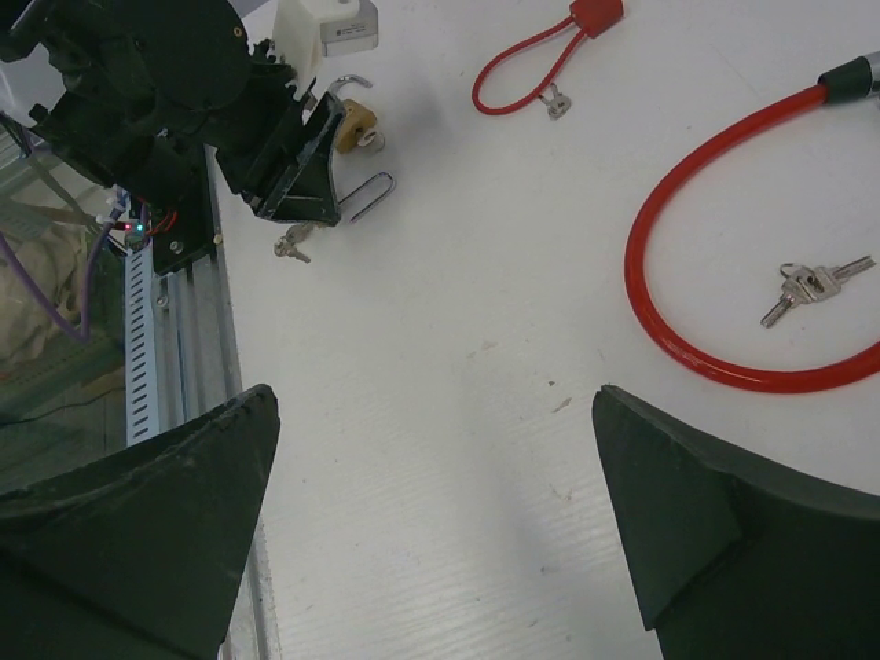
**Sideways adjustment for the key located at (560,103)? In cm, please.**
right by 9.5 centimetres

**The gripper tips — how far from the brass padlock? In cm, please.**
40.5 centimetres

**Find the distance between the key located at (560,103) and the camera. In cm, please.**
42.5 centimetres

